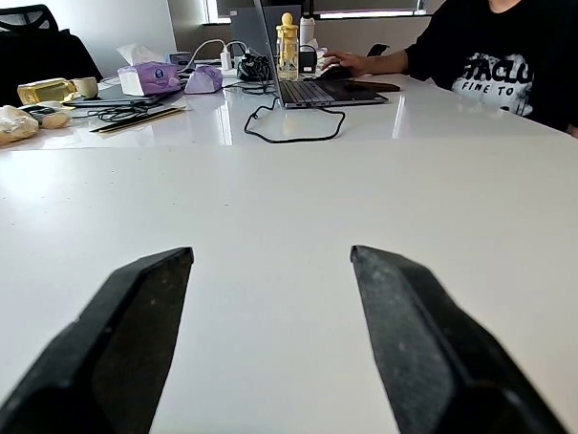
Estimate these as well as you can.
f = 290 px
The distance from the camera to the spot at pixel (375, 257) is 3.3 inches.
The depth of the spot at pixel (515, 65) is 26.9 inches.
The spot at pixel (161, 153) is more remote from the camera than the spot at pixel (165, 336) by 14.3 inches.
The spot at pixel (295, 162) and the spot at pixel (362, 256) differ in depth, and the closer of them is the spot at pixel (362, 256).
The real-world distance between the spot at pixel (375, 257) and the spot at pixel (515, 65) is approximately 33.2 inches.
